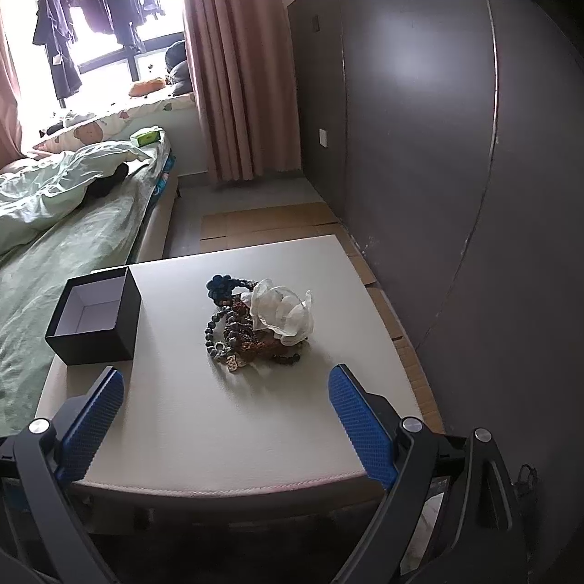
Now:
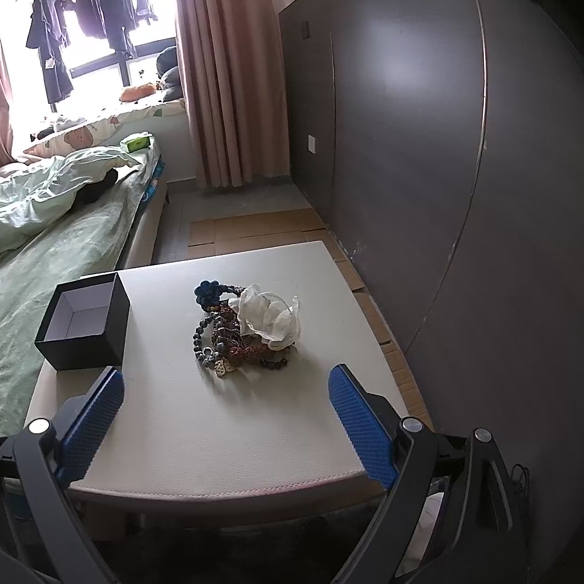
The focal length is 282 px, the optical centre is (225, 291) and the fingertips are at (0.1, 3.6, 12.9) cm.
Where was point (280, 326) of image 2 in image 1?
[293, 320]
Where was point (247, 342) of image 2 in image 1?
[259, 337]
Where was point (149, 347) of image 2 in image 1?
[160, 342]
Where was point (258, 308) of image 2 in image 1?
[271, 302]
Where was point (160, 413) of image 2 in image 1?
[171, 408]
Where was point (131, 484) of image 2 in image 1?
[140, 479]
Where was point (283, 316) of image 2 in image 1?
[296, 311]
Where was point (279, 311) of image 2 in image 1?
[292, 306]
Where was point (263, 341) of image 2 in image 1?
[276, 336]
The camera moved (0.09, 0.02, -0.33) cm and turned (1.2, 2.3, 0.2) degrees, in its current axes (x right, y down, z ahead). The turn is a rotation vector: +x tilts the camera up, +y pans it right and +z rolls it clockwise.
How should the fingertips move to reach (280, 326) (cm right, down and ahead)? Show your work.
Match in image 1: (293, 320)
Lens distortion: small
Corrected for the turn = (293, 320) rotated by (-1.2, -2.3, -0.2) degrees = (281, 325)
Shift in x = 281 - 280 = 1 px, too small to triangulate
Depth by eye ≈ 30.4 cm
Right of the camera ≈ 6.1 cm
Down from the camera ≈ 3.7 cm
From the fingertips = (right, down, depth) - fingertips = (6.1, 3.7, 30.4) - (0.1, 3.6, 12.9) = (6.0, 0.1, 17.5) cm
Between the fingers? no
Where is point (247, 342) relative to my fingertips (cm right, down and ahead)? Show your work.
Match in image 1: (259, 337)
Lens distortion: small
Corrected for the turn = (259, 337) rotated by (-1.2, -2.3, -0.2) degrees = (248, 343)
Shift in x = 248 - 247 = 1 px, too small to triangulate
Depth by eye ≈ 31.1 cm
Right of the camera = (x - centre x) × depth / focal length = (247 - 225) × 31.1 / 282 = 2.4 cm
Down from the camera = (y - centre y) × depth / focal length = (342 - 291) × 31.1 / 282 = 5.6 cm
From the fingertips = (right, down, depth) - fingertips = (2.4, 5.6, 31.1) - (0.1, 3.6, 12.9) = (2.3, 2.0, 18.2) cm
Between the fingers? no
